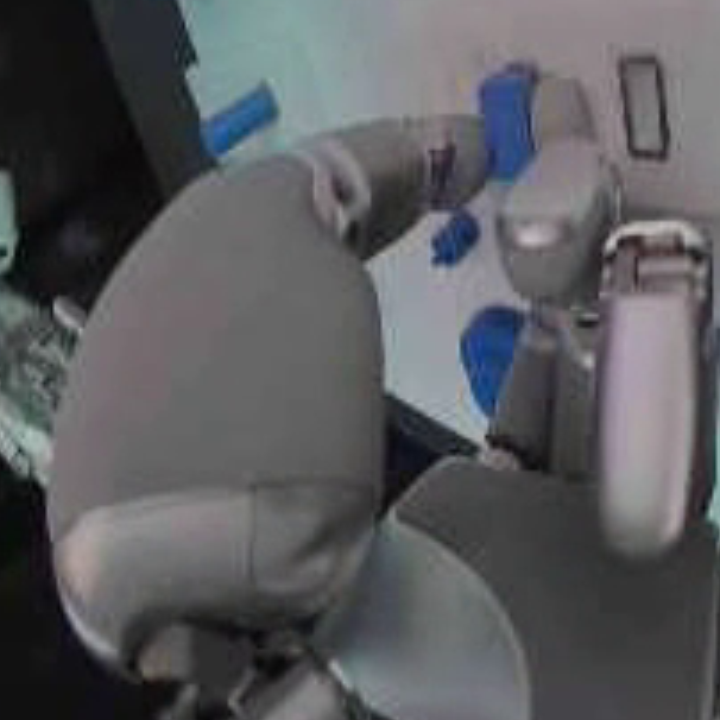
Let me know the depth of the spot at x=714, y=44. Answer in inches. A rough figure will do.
3in
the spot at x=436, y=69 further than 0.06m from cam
yes
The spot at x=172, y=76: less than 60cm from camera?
yes
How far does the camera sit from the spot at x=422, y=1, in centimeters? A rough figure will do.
14cm
